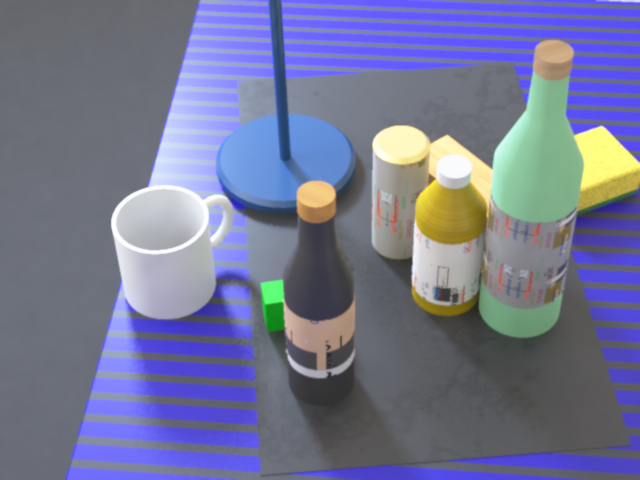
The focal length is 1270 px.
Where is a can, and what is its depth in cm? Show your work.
Pixel: (397, 188)
Opposite edges: (372, 191), (421, 192)
Size in pixels = √((421 − 372)² + (192 − 191)²) = 49 px
Actual size ≈ 4.7 cm
Depth = focal length × actual size / size in pixels = 1270 × 4.7 / 49 = 121.8 cm
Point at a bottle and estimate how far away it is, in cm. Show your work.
Pixel: (319, 303)
Opposite edges: (283, 293), (354, 293)
Size in pixels = 354 − 283 = 71 px
Actual size ≈ 5.9 cm
Depth = focal length × actual size / size in pixels = 1270 × 5.9 / 71 = 105.5 cm
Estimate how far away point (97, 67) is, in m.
2.576
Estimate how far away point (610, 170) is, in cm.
128.8
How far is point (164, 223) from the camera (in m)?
1.239
